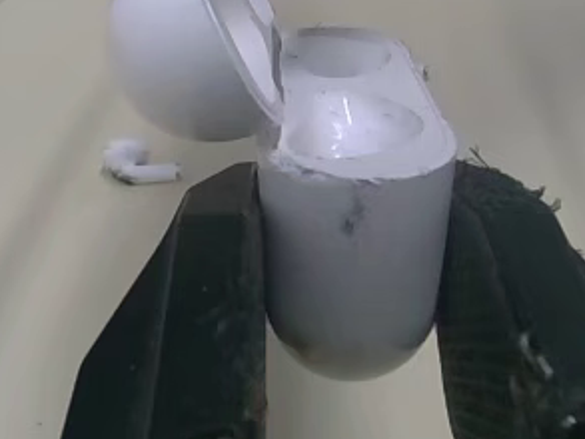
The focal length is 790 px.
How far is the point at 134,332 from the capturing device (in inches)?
2.68

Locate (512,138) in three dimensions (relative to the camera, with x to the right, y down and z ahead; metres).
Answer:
(0.081, -0.030, 0.290)

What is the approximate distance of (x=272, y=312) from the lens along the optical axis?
0.086 metres

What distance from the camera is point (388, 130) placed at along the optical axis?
0.079 meters

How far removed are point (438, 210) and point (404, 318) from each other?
1.2 cm

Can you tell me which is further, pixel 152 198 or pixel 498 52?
pixel 498 52

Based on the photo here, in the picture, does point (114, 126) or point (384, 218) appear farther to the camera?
point (114, 126)

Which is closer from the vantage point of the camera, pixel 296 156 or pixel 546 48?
pixel 296 156

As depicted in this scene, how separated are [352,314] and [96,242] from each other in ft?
0.624

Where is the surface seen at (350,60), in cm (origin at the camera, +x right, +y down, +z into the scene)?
(0.7, -1.8, 8.8)

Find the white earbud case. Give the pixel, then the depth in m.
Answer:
(352,246), 0.076 m

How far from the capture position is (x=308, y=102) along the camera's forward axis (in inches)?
3.18

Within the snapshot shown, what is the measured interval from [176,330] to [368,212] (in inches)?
0.82

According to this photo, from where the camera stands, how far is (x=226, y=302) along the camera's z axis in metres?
0.068

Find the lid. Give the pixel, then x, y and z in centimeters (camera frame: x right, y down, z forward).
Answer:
[180,28], at (-1.1, -1.9, 7.8)

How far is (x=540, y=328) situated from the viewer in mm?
66

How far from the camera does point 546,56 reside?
1.110 ft

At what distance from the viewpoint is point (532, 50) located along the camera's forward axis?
0.344 metres
